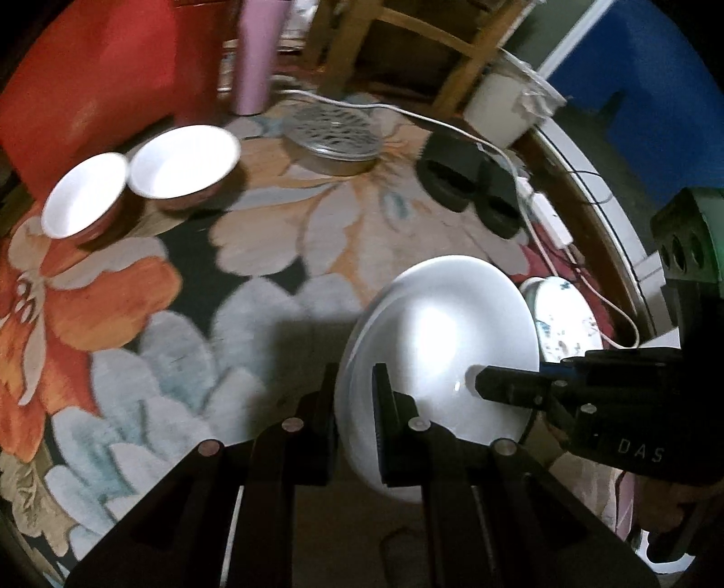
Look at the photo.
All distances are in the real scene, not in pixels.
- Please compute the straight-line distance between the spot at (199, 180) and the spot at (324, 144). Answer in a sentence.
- A straight line from the spot at (199, 180) to the spot at (324, 144) would be 15.0 centimetres long.
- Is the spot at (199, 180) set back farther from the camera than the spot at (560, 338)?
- nope
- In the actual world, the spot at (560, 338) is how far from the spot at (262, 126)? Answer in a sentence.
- The actual distance between the spot at (560, 338) and the spot at (262, 126) is close to 52.4 centimetres.
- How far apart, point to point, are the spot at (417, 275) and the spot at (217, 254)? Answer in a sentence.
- The estimated distance from the spot at (217, 254) to the spot at (417, 275) is 19.7 centimetres.
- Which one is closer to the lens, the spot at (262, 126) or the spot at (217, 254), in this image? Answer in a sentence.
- Looking at the spot at (262, 126) and the spot at (217, 254), the camera sits closer to the spot at (217, 254).
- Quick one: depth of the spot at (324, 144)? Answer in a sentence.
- Judging by eye, the spot at (324, 144) is 29.2 centimetres from the camera.
